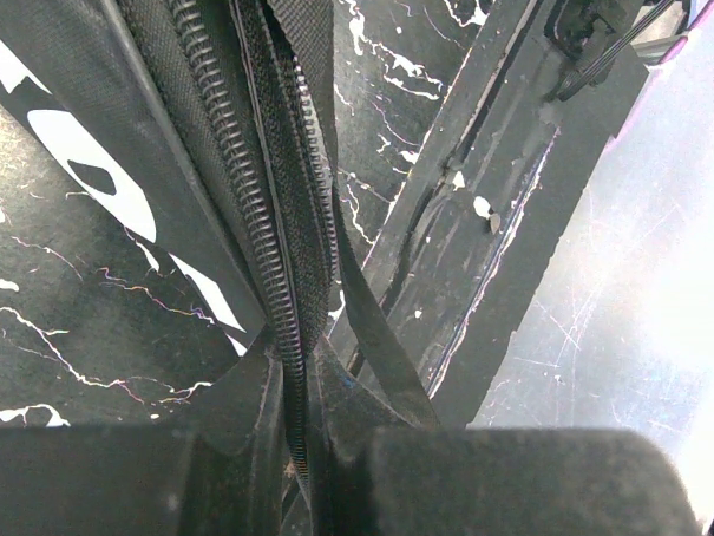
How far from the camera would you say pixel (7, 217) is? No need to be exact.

23 cm

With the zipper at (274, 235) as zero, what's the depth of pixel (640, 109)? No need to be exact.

35 cm

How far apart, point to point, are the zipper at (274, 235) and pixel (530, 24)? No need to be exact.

35 cm

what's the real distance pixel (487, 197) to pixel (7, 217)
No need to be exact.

31 cm

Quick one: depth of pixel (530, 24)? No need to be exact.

38 cm

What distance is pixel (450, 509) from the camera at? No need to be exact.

3 cm

